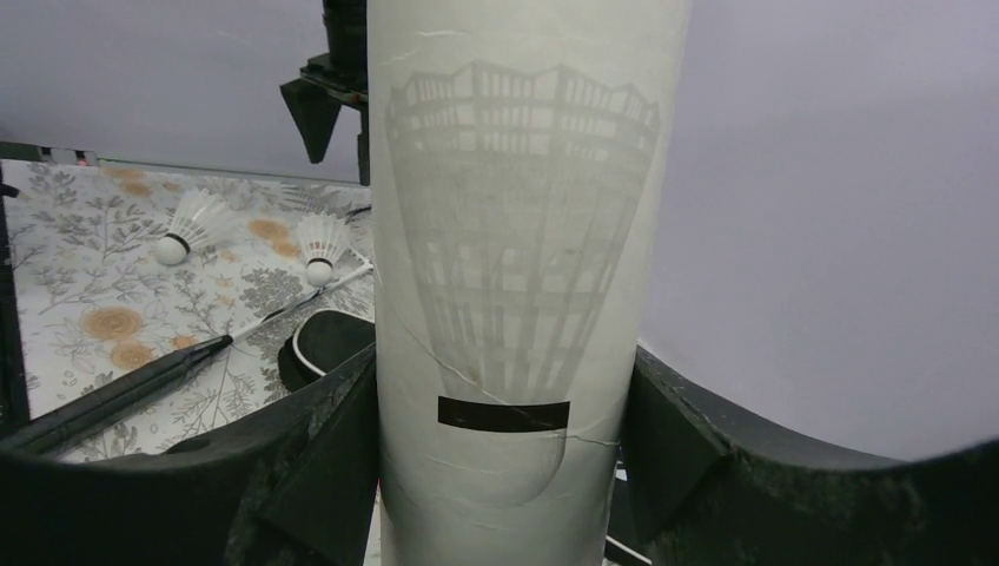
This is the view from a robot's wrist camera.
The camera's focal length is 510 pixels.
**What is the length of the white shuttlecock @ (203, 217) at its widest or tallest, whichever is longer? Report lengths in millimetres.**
78 millimetres

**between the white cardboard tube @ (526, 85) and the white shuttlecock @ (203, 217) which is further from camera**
The white shuttlecock

